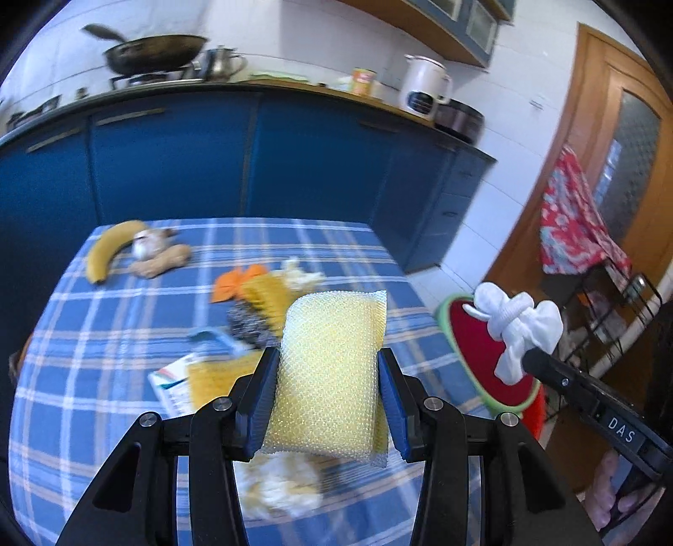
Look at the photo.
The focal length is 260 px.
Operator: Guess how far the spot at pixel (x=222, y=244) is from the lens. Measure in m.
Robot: The camera is 0.364 meters from the spot at pixel (x=222, y=244).
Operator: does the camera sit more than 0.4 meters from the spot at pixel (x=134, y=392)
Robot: nope
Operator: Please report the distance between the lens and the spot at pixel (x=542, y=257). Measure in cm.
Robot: I'd estimate 89.6 centimeters.
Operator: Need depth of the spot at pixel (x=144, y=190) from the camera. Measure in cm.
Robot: Maybe 43.9 centimeters.
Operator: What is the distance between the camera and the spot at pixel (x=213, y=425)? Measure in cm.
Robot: Its depth is about 6.4 centimeters.
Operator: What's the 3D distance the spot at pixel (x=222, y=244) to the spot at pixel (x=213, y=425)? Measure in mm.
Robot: Somewhere around 342 millimeters.
